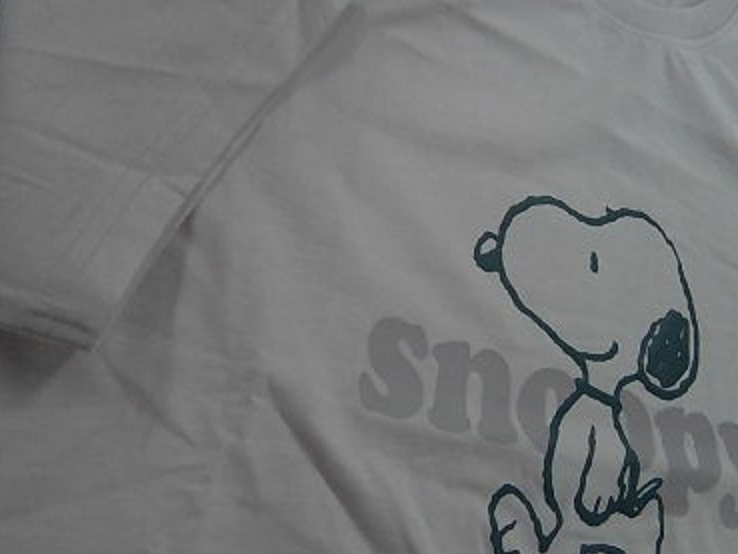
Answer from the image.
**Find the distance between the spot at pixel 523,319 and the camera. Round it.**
Approx. 36 cm.

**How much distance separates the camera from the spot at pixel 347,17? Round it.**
Approx. 34 cm.

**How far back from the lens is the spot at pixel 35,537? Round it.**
Approx. 26 cm.

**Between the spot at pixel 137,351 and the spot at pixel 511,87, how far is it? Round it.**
Approx. 19 cm.

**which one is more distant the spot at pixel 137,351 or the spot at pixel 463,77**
The spot at pixel 463,77.

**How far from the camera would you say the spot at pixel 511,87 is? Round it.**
Approx. 38 cm.

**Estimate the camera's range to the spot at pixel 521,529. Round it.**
Approx. 34 cm.

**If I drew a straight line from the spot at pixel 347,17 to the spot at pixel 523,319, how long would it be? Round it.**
Approx. 13 cm.

